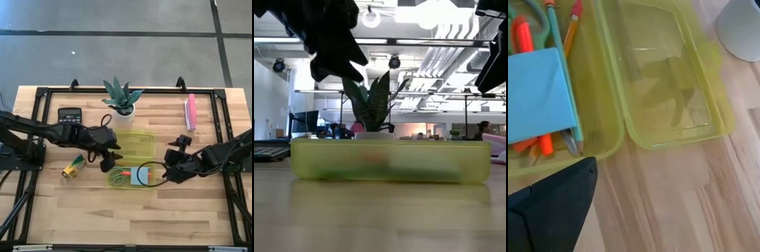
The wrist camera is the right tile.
Operator: Less than 30 centimeters between the lens and the light-blue notepad seen at (521, 99)? True or false?
Robot: true
Operator: The light-blue notepad seen at (521, 99) from the wooden pencil seen at (572, 32), distance (cm)?
Robot: ~10.6 centimeters
Operator: Could you tell me how far apart the orange pen seen at (521, 35) and the surface at (653, 81) really are (cm)?
Robot: ~14.2 centimeters
Operator: what is distance of the orange pen seen at (521, 35) to the camera
I need it in cm.
Robot: ~22.8 centimeters
Operator: Estimate the camera's range to the wooden pencil seen at (572, 32). I need it in cm.
Robot: ~26.2 centimeters
Operator: What's the length of the vector from the surface at (752, 175) to the surface at (575, 219) (cm)?
Robot: ~24.6 centimeters
